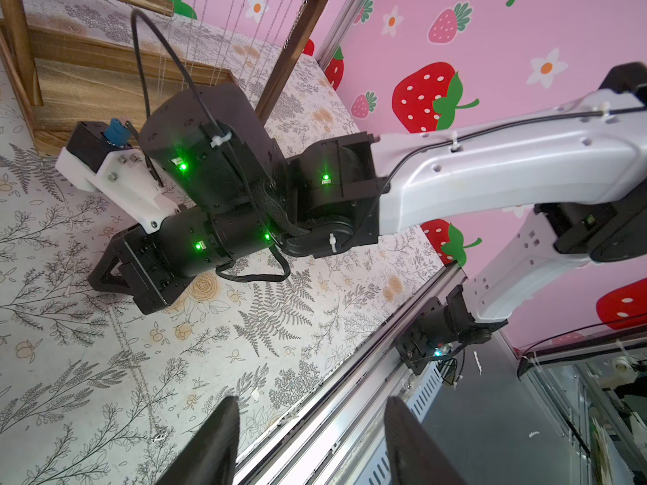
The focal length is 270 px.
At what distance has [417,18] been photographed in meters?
0.700

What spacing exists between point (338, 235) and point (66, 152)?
218 millimetres

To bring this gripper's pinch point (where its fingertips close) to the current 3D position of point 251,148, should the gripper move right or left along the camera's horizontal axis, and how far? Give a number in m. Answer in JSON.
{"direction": "left", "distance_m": 0.043}

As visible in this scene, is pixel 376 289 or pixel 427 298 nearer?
pixel 376 289

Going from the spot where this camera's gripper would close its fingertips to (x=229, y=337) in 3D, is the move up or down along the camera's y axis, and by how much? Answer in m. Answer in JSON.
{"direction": "down", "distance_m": 0.056}

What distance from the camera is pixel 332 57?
87.4 centimetres

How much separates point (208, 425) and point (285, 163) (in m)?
0.177

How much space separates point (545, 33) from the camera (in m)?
0.563

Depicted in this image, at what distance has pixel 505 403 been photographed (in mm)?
580

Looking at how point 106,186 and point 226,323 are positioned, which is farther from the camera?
point 226,323

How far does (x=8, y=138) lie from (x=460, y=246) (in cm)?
88.2

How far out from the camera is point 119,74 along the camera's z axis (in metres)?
0.405

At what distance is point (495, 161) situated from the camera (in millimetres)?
180

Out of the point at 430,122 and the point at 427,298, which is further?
the point at 430,122

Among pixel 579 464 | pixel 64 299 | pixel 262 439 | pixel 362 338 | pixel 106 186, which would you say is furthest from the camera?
pixel 579 464

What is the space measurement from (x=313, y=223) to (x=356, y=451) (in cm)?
31.6

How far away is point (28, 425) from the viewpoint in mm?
209

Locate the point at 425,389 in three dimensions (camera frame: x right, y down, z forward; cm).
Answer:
(17.6, 24.1, 46.7)

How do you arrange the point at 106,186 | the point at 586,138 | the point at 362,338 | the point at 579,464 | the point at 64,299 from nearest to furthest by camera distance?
the point at 586,138 → the point at 106,186 → the point at 64,299 → the point at 362,338 → the point at 579,464

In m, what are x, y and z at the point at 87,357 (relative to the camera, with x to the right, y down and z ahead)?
(-0.223, 0.102, 0.248)

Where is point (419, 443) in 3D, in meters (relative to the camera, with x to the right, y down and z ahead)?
(0.025, 0.049, 0.069)

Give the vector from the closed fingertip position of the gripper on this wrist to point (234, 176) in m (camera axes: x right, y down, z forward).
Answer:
(-0.059, -0.095, 0.090)

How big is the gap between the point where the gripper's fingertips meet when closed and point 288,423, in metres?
0.277

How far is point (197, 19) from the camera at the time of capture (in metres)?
0.597

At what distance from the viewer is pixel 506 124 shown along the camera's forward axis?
0.191 meters

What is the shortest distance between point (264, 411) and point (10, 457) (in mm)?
209

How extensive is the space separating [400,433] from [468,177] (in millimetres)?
165
